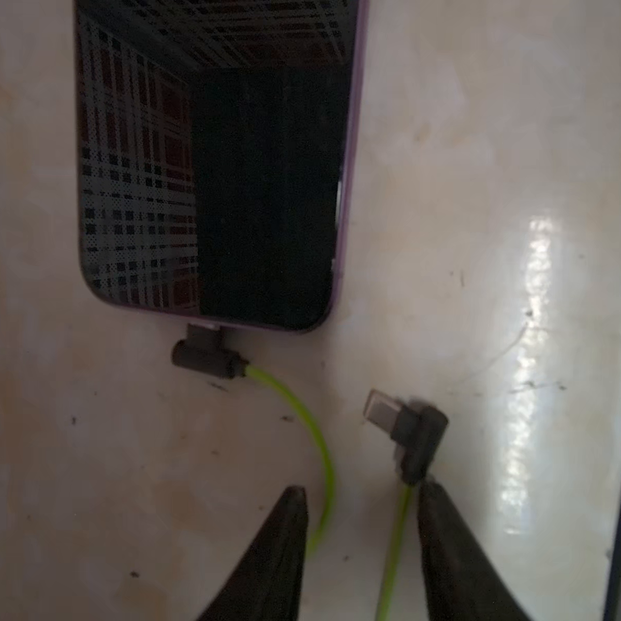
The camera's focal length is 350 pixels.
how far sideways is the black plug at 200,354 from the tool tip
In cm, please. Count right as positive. -4.4
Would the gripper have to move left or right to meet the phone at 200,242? left
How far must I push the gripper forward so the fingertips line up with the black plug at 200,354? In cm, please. 1.8
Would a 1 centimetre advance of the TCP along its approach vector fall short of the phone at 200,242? yes
